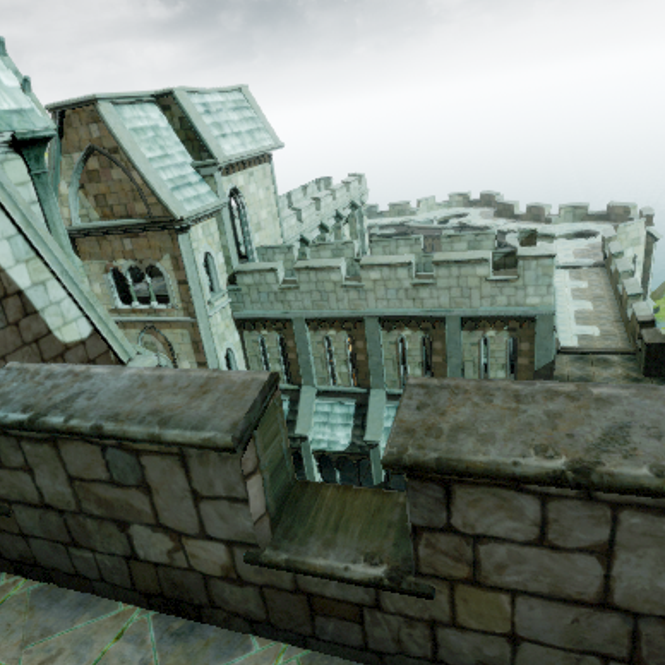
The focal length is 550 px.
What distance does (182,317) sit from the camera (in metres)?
22.4

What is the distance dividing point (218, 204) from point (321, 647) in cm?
2086

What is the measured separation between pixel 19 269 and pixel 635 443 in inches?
269

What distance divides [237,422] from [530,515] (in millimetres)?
1580

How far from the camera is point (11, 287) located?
6.53 metres

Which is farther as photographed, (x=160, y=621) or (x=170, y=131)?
(x=170, y=131)

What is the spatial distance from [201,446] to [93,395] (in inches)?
42.3

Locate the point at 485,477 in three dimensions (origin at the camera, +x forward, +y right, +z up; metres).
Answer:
(2.53, 0.69, -0.67)

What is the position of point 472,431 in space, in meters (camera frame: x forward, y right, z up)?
(2.71, 0.67, -0.49)

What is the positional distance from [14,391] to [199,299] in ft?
60.5

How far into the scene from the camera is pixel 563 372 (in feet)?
80.5

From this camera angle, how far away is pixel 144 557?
368cm

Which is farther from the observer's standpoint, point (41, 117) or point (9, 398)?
point (41, 117)

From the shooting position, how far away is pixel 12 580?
434 cm

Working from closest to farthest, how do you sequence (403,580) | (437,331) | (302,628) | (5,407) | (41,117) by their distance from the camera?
1. (403,580)
2. (302,628)
3. (5,407)
4. (41,117)
5. (437,331)

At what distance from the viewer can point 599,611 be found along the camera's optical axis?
2.67 m

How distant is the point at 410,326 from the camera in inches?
878

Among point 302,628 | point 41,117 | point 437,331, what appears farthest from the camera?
point 437,331

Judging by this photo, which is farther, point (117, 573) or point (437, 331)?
point (437, 331)

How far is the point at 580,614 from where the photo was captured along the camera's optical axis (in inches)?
107

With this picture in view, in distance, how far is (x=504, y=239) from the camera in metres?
49.2

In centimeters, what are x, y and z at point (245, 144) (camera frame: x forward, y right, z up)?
(2483, -395, 832)

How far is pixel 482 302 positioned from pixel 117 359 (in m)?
15.4
